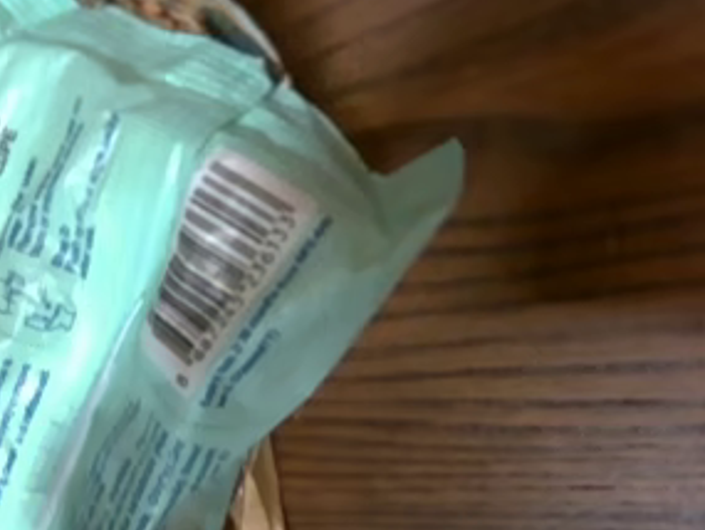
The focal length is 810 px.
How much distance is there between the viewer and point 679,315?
124mm

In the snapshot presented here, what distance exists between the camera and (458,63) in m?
0.124

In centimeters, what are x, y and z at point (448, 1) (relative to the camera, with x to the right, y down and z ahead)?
(1.3, -3.8, 12.2)

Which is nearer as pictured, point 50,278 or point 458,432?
point 50,278

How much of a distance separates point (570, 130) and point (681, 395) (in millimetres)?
42

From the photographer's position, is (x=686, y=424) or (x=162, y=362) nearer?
(x=162, y=362)

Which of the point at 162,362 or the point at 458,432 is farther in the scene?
the point at 458,432

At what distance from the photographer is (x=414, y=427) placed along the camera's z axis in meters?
0.143

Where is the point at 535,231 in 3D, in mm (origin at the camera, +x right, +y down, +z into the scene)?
(26, -5, 127)

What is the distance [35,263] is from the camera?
0.113m

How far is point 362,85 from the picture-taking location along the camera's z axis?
0.129m

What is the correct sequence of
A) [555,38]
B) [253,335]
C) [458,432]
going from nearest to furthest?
[253,335] < [555,38] < [458,432]

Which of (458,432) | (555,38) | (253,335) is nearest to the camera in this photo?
(253,335)

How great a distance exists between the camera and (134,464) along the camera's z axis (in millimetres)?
104

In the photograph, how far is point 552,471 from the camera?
0.137 metres

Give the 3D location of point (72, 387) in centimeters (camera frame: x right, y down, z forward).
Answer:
(-4.2, 1.8, 11.5)

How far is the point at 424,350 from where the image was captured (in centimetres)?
13.9

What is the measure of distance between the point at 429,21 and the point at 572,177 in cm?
3.1

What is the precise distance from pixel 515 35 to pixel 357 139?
0.027 m

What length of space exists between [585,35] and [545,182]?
0.020 m

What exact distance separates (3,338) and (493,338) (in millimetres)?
77

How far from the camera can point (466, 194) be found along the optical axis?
0.424ft
